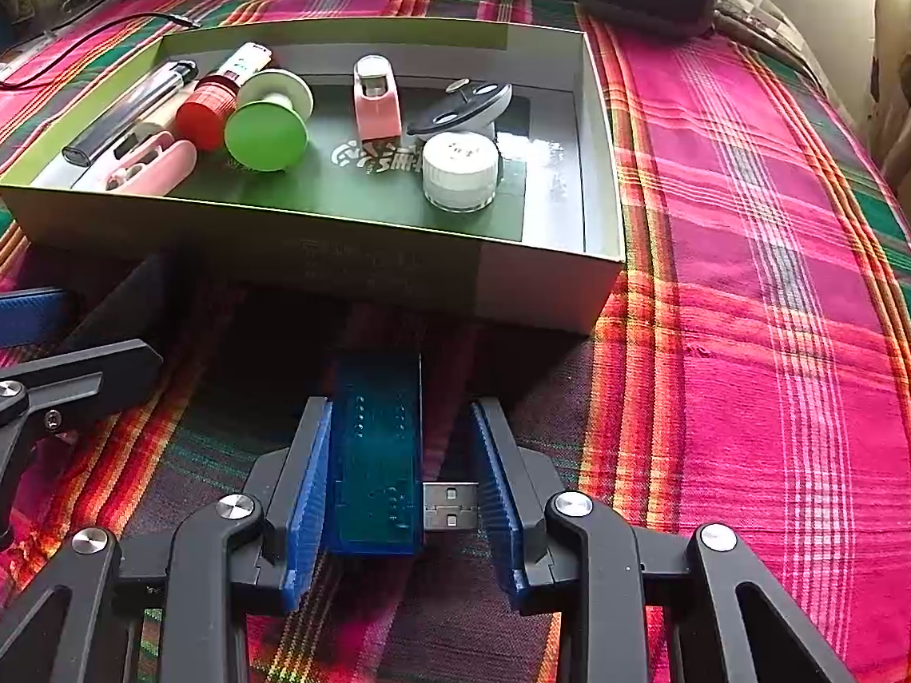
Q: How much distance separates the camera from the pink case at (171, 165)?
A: I'd estimate 7.4 inches.
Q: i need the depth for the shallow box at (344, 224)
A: Depth: 5.1 inches.
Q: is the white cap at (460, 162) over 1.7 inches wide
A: No
